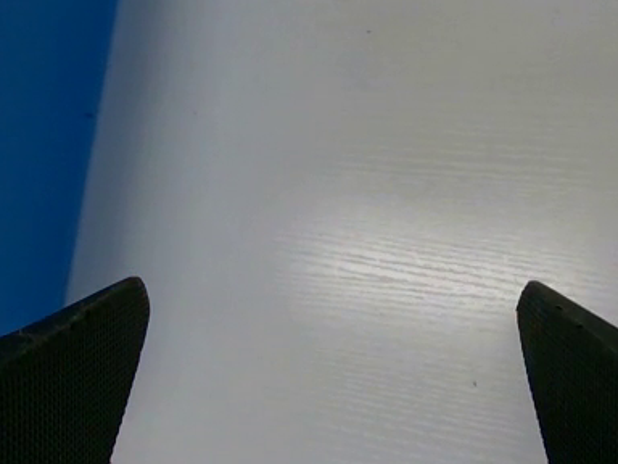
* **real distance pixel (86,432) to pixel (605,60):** 27.7 cm.
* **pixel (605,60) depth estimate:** 29.0 cm.
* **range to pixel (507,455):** 29.5 cm.
